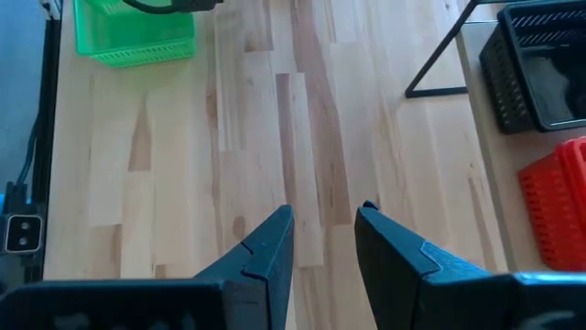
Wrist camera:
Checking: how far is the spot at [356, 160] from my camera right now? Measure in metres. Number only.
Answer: 0.429
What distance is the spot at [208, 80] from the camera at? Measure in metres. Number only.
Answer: 0.440
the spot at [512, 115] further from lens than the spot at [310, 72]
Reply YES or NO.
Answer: NO
